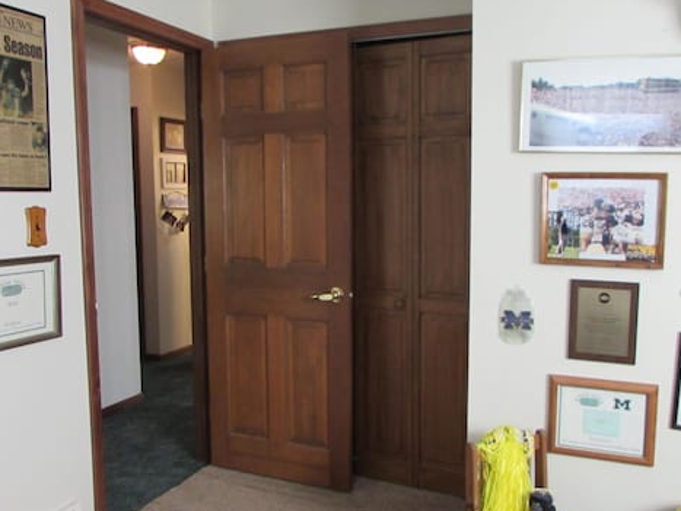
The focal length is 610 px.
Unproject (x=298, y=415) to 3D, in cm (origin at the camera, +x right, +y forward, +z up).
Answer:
(-21, 308, -80)

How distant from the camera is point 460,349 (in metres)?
2.87

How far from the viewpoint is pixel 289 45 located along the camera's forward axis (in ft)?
9.74

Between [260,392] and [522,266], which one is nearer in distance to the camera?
[522,266]

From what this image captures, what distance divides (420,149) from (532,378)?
133 cm

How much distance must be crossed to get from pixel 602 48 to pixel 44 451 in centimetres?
234

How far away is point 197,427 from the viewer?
336cm

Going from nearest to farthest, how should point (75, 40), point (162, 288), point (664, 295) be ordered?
point (664, 295)
point (75, 40)
point (162, 288)

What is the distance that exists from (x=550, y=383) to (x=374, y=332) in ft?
4.10

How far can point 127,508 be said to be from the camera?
113 inches

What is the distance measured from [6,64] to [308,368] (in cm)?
181

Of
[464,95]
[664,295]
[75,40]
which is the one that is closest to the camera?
[664,295]

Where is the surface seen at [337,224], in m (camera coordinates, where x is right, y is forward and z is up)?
(-0.01, 2.91, 0.15)

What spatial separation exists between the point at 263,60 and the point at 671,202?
202 centimetres

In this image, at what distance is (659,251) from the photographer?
1.77m

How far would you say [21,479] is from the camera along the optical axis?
2195 millimetres

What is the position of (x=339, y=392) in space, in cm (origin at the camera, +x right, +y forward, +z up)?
(-1, 297, -66)

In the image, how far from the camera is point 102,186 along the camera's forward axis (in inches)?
156

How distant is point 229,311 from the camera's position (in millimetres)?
3200

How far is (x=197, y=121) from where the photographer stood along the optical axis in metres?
3.19

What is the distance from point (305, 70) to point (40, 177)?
131 centimetres

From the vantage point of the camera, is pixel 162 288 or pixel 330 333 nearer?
pixel 330 333

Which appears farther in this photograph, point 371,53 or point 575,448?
point 371,53
